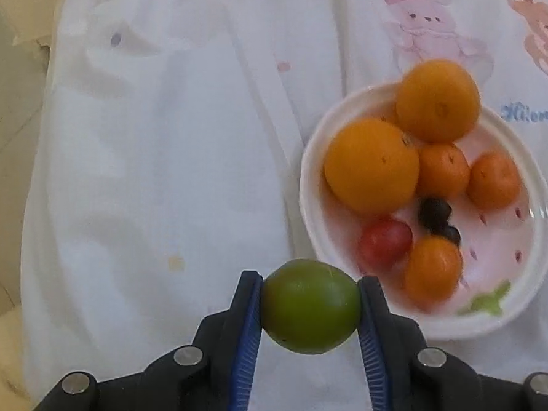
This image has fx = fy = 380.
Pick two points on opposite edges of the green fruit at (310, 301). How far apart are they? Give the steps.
True size ≈ 3.0 cm
Edge pixels: (310, 259), (310, 354)
Size in the image = 354 - 259 = 95 px
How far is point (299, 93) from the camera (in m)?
0.28
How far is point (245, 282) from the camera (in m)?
0.11
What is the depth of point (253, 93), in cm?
27.2
